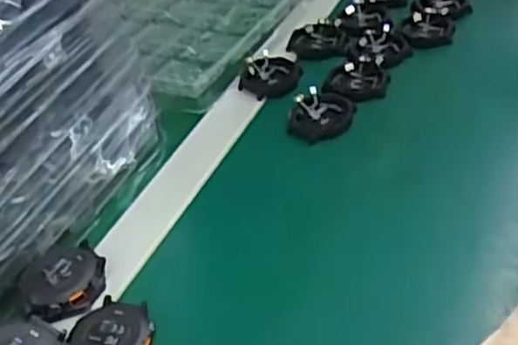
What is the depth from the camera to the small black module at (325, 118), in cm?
54.3
